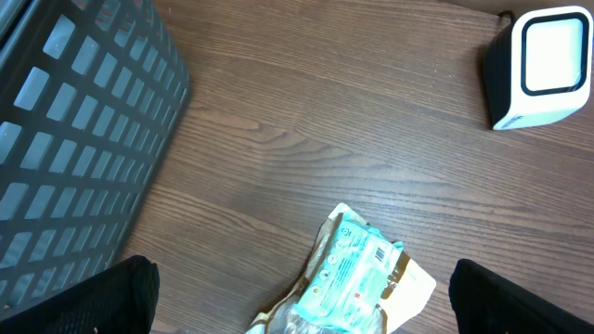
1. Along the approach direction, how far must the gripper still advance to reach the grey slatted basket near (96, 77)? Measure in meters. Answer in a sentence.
Along where the gripper points, the separation between its tips and the grey slatted basket near (96, 77) is 0.163 meters.
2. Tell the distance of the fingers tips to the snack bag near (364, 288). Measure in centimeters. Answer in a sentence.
From the end effector fingertips to the snack bag near (364, 288) it is 26.9 centimeters.
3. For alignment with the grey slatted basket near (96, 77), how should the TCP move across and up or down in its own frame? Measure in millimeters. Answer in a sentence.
The alignment correction needed for the grey slatted basket near (96, 77) in gripper coordinates is 153 millimeters left and 34 millimeters up.
